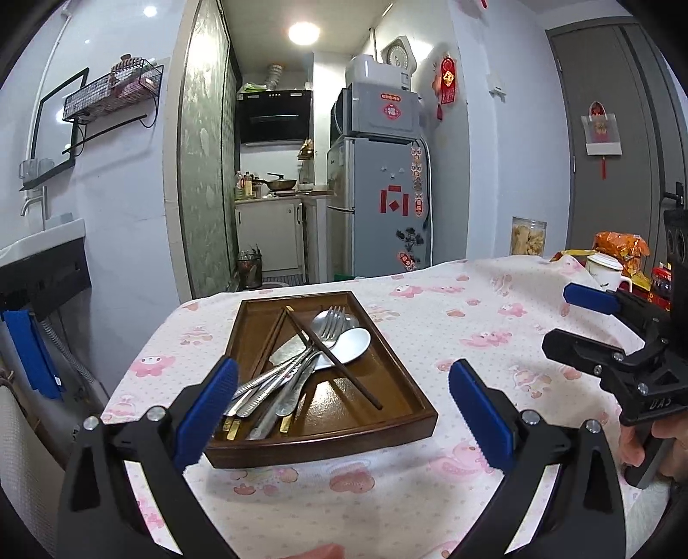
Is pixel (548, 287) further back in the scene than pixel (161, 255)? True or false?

false

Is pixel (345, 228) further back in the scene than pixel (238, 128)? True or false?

false

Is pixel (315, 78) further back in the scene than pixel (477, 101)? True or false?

true

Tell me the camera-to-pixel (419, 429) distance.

Seen from the camera, pixel (419, 429) lies at a depth of 178 millimeters.

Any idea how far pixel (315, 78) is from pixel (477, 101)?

From pixel (315, 78) to pixel (477, 101) it is 1758 millimeters.

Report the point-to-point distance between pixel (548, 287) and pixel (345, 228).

In the real scene, pixel (548, 287) and pixel (345, 228) are separated by 853 millimeters, point to point.

